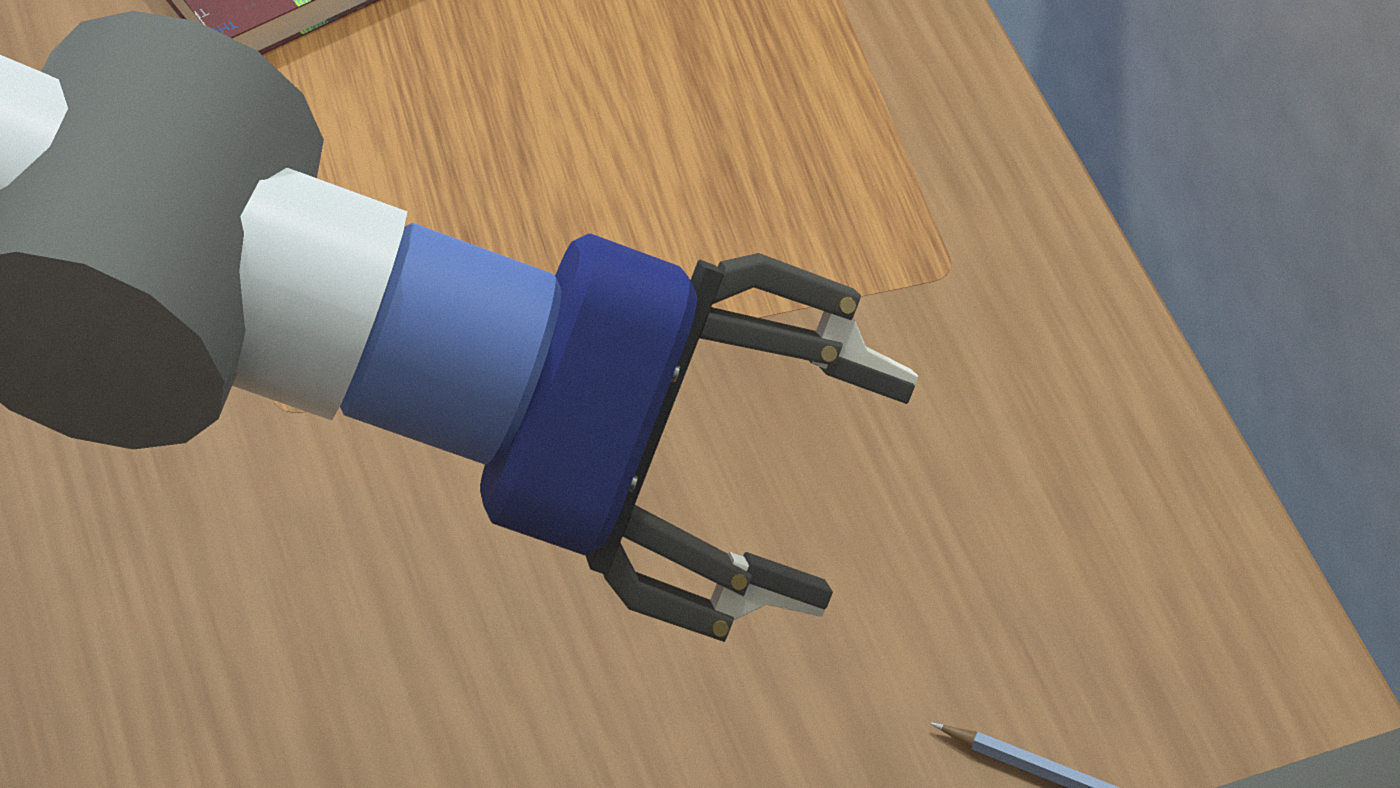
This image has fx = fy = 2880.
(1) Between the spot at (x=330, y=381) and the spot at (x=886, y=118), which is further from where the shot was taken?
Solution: spot at (x=886, y=118)
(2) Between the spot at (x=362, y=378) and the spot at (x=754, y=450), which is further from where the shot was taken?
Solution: spot at (x=754, y=450)
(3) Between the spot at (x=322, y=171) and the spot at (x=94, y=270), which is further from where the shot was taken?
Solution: spot at (x=322, y=171)
